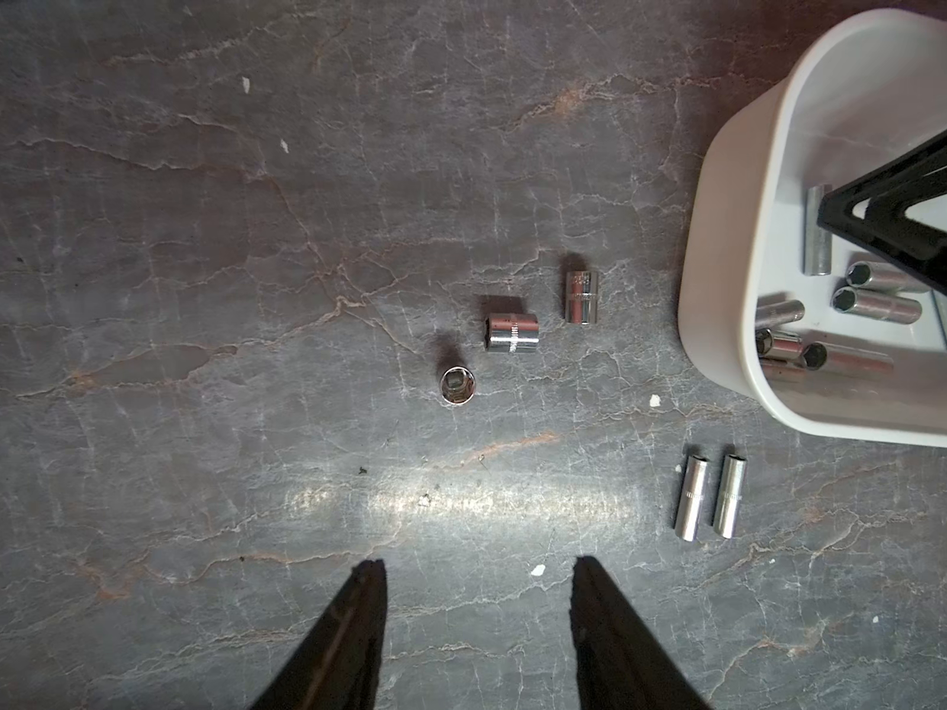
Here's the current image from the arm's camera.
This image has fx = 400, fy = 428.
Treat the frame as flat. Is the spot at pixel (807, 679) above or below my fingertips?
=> below
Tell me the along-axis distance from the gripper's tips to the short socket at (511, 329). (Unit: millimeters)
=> around 121 millimeters
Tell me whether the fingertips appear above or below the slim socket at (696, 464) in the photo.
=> below
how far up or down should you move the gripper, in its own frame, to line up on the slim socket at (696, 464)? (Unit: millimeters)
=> down: 75 millimeters
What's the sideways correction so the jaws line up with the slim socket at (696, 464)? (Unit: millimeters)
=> right: 130 millimeters
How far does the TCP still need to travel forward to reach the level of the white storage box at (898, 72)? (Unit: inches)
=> around 6.1 inches
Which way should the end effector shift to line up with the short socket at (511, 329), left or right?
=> right
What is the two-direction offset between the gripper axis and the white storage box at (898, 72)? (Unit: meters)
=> right: 0.194 meters; up: 0.113 meters
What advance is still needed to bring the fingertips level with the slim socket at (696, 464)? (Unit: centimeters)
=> around 12.1 centimeters
